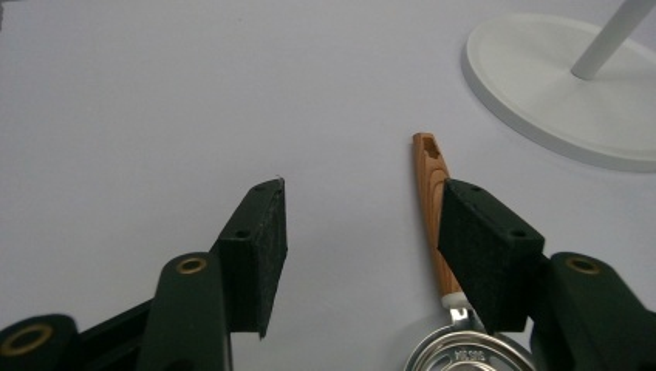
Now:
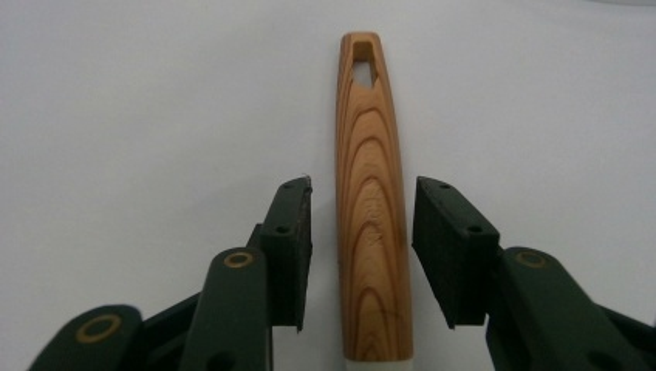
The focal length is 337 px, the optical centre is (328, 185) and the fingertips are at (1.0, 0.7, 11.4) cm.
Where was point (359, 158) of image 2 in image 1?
[434, 198]
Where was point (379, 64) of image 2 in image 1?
[438, 149]
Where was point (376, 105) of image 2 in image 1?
[441, 167]
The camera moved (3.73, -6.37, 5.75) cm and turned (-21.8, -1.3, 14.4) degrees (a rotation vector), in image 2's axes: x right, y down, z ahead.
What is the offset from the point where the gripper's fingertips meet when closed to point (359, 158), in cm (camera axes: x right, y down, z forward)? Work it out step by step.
Match in image 1: (434, 198)
Lens distortion: small
Corrected for the turn = (434, 198) rotated by (21.8, 1.3, -14.4) degrees = (434, 35)
Disparity in y = 35 - 158 = -123 px
Pixels from centre = 35 - 185 = -150 px
Depth = (focal length × move down - pixels from centre × move ahead) / disparity = (337 × (-6.37) - (-150) × 5.75) / (-123) = (-2146.69 - (-862.5)) / (-123) = -1284.19 / (-123) = 10.4 cm
Right of the camera = (x - centre x) × depth / focal length = (359 - 328) × 10.4 / 337 = 1.0 cm
Down from the camera = (y - centre y) × depth / focal length = (158 - 185) × 10.4 / 337 = -0.8 cm
Offset = (right, down, depth) - fingertips = (1.0, -0.8, 10.4) - (1.0, 0.7, 11.4) = (0.0, -1.5, -1.0) cm
Between the fingers? maybe
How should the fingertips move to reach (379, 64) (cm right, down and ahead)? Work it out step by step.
Match in image 1: (438, 149)
Lens distortion: small
Corrected for the turn = (438, 149) rotated by (21.8, 1.3, -14.4) degrees = (431, -26)
Disparity in y = -26 - 64 = -90 px
Pixels from centre = -26 - 185 = -211 px
Depth = (focal length × move down - pixels from centre × move ahead) / disparity = (337 × (-6.37) - (-211) × 5.75) / (-90) = (-2146.69 - (-1213.25)) / (-90) = -933.44 / (-90) = 10.4 cm
Right of the camera = (x - centre x) × depth / focal length = (379 - 328) × 10.4 / 337 = 1.6 cm
Down from the camera = (y - centre y) × depth / focal length = (64 - 185) × 10.4 / 337 = -3.7 cm
Offset = (right, down, depth) - fingertips = (1.6, -3.7, 10.4) - (1.0, 0.7, 11.4) = (0.6, -4.4, -1.0) cm
Between the fingers? no
